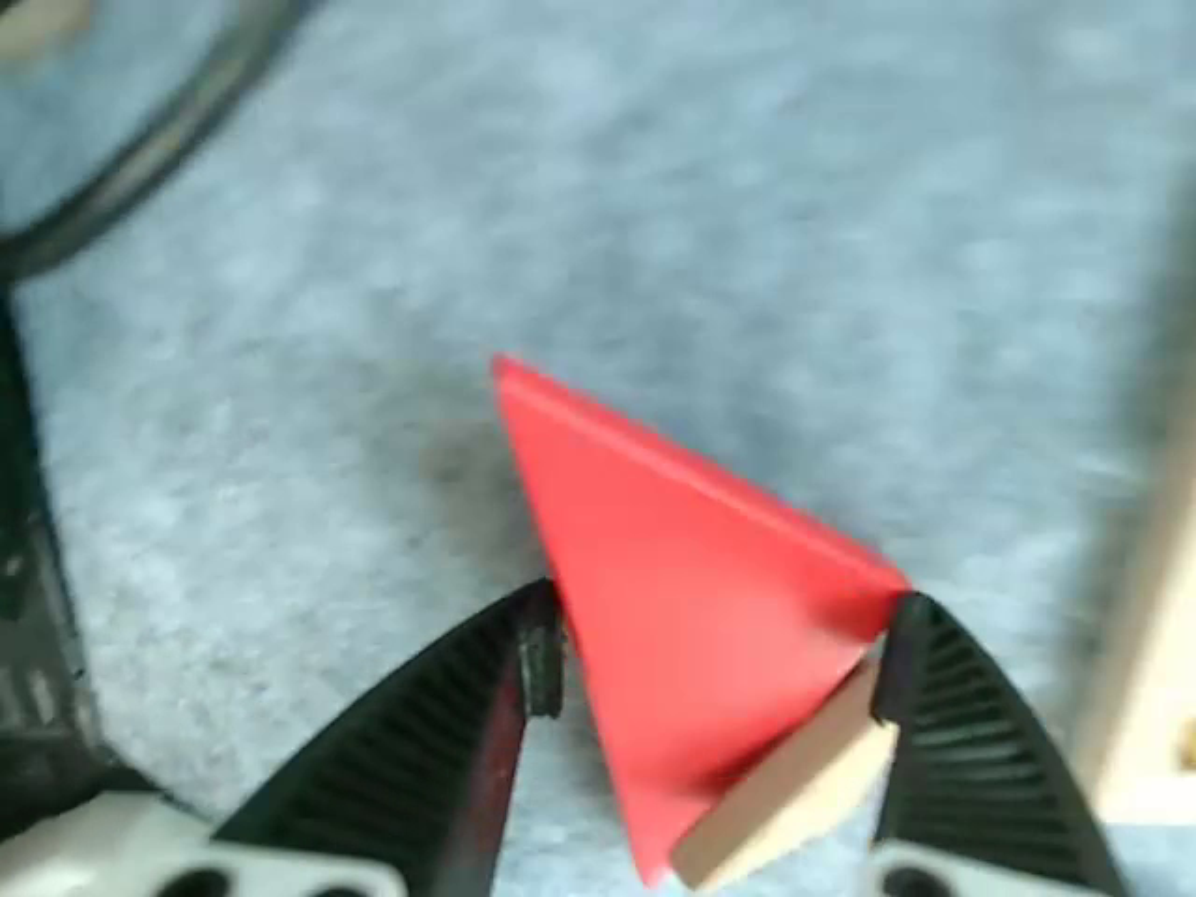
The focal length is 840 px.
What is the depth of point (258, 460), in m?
0.119
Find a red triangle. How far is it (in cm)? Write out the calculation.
Pixel: (720, 612)
Endpoints: (570, 622), (848, 540)
Size in pixels = √((848 - 570)² + (622 - 540)²) = 290 px
Real size ≈ 3.8 cm
Distance = focal length · real size / size in pixels = 840 · 3.8 / 290 = 11.0 cm
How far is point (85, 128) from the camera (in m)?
0.102
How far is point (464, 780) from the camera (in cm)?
8.7
